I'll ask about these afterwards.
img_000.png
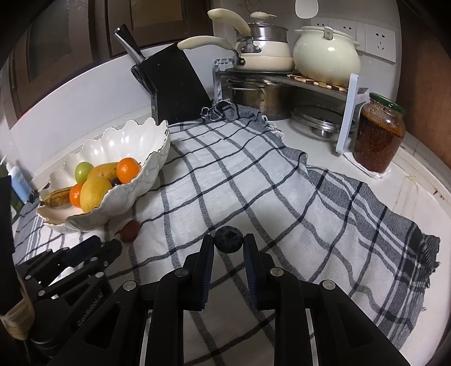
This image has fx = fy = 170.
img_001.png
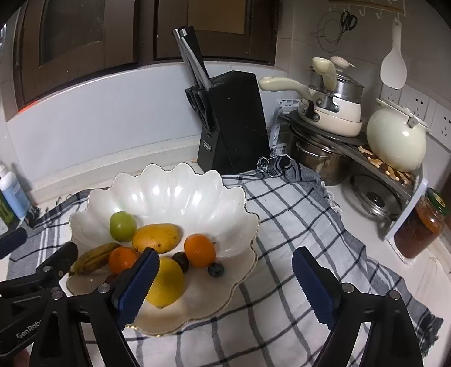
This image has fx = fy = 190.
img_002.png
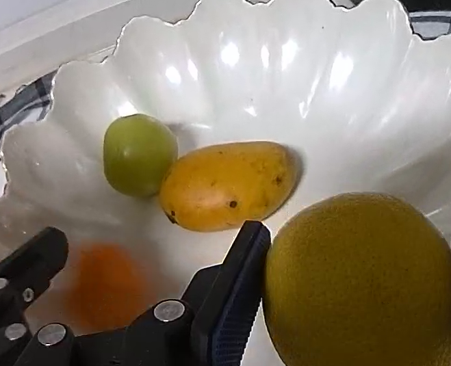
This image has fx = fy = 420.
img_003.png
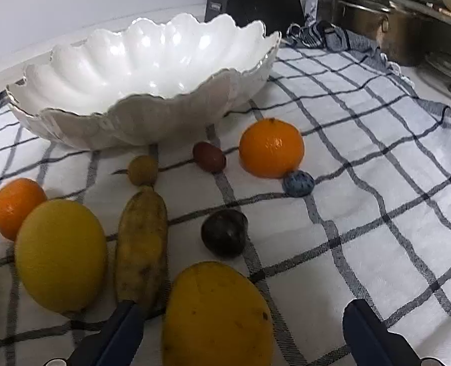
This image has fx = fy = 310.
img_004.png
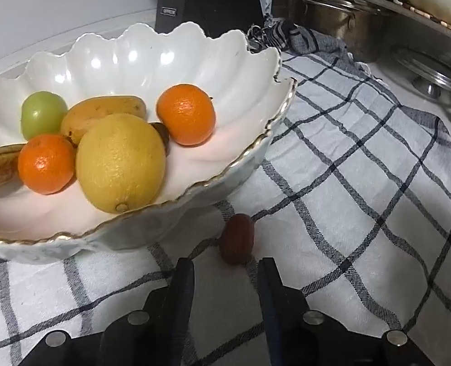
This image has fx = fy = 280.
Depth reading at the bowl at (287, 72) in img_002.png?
About 0.274 m
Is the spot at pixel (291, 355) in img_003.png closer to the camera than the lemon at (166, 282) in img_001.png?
Yes
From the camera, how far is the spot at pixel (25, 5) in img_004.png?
About 0.265 m
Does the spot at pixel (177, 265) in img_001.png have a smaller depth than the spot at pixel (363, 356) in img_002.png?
No
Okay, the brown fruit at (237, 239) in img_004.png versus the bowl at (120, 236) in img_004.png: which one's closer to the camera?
The bowl
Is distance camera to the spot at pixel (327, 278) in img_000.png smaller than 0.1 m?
No
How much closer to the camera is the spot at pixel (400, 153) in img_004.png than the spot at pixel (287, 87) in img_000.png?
0.135 m
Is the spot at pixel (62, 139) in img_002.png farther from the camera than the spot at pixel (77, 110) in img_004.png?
Yes
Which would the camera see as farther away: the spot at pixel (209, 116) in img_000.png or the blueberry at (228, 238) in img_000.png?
The spot at pixel (209, 116) in img_000.png
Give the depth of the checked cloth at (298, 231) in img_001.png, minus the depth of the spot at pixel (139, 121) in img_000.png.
-0.132 m
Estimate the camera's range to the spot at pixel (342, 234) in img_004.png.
About 0.171 m
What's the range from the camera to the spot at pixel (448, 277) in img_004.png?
About 0.144 m
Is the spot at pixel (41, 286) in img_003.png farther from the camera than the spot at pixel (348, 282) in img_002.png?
Yes
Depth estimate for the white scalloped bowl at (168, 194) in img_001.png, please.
About 0.331 m
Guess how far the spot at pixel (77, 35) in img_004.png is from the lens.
About 0.345 m
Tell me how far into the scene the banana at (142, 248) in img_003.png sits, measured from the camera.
About 0.155 m
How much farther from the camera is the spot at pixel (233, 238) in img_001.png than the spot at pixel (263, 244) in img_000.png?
0.080 m
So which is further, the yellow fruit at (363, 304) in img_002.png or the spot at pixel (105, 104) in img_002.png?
The spot at pixel (105, 104) in img_002.png
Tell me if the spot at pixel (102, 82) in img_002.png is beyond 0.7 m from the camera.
No
